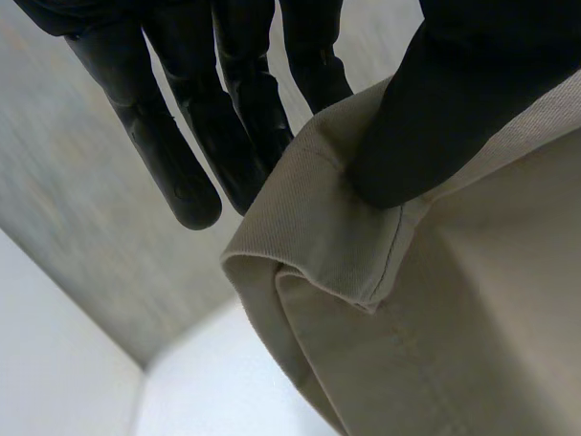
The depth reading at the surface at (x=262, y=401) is fifty-two centimetres.
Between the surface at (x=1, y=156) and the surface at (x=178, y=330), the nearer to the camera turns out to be the surface at (x=1, y=156).
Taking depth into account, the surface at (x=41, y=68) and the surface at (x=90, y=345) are forty-seven centimetres apart.
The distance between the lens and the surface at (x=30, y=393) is forty-nine centimetres.
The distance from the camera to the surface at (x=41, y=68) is sixty-two centimetres.
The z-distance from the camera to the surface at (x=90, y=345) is sixty-five centimetres.
